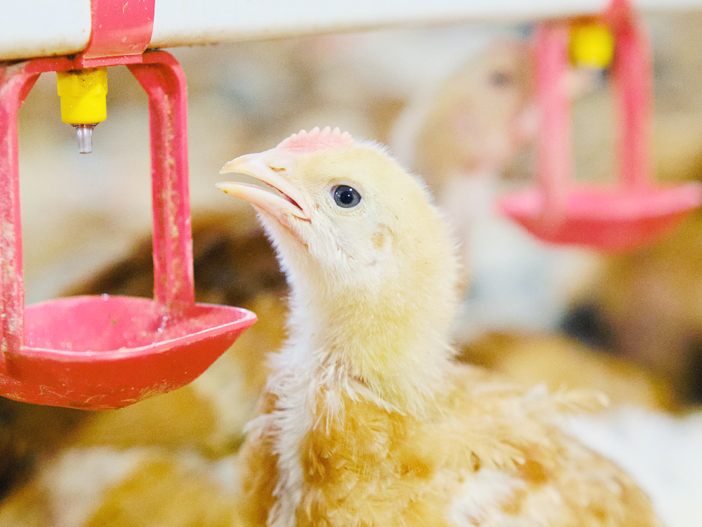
the yellow nipple fitting @ [83, 101] distance from lens (cm) ... 34.6
measured depth of the spot at pixel [163, 306] (cm) ... 37.8
camera-to-spot at pixel [367, 173] distance (cm) ... 38.3
camera depth of the spot at pixel [3, 432] (cm) ... 51.0
the spot at pixel [412, 334] distance from viewpoint (cm) ... 40.1
direct distance the yellow nipple fitting @ [83, 101]–the spot at pixel [3, 432] (cm) ... 22.9
